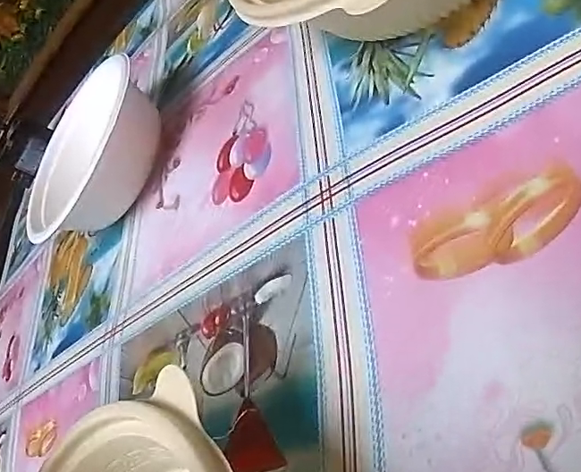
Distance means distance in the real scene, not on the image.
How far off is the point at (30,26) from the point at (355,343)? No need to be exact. ~137 cm
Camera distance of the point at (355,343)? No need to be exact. ~16 cm
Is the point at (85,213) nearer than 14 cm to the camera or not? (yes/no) no
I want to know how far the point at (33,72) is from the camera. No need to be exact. ~128 cm
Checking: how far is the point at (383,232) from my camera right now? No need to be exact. ~17 cm
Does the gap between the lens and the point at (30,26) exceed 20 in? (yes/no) yes
